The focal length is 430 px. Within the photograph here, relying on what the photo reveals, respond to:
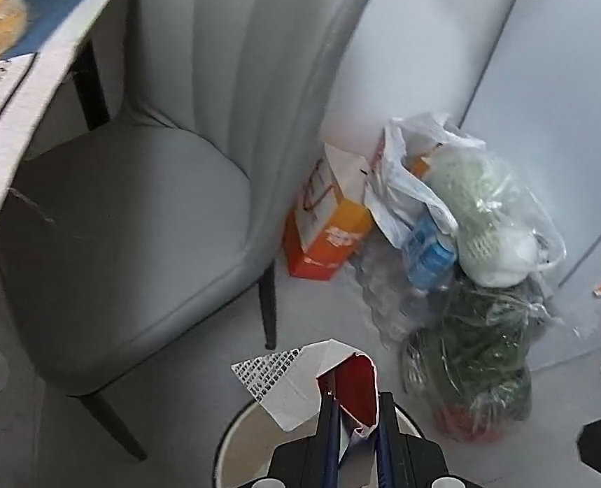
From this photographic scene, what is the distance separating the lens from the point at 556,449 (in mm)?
853

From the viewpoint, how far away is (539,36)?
0.690 meters

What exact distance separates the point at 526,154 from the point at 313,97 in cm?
58.6

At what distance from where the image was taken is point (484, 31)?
2.698 feet

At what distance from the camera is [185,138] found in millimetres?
705

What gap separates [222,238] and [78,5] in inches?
14.07

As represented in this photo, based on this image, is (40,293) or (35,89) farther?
(40,293)

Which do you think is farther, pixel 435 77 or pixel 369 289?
pixel 369 289

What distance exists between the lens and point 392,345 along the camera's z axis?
3.205 ft

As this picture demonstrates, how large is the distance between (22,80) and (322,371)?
0.304 meters

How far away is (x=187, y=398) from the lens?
84.9 cm

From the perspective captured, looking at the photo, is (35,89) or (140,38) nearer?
(35,89)

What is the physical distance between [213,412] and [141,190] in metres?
0.490

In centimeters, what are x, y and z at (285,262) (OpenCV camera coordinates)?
(-3.8, 4.7, 110.7)

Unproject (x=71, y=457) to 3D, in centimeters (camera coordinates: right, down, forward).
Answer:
(-49.9, 42.2, 72.9)

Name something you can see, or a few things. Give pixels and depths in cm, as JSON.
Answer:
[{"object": "round trash bin", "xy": [242, 446], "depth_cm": 44.6}, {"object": "grey chair", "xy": [186, 145], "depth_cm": 69.2}, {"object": "folded red-and-white wrapper", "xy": [315, 386], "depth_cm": 12.7}]

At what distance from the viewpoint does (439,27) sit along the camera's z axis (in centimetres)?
81.5

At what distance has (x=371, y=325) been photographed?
1.028m
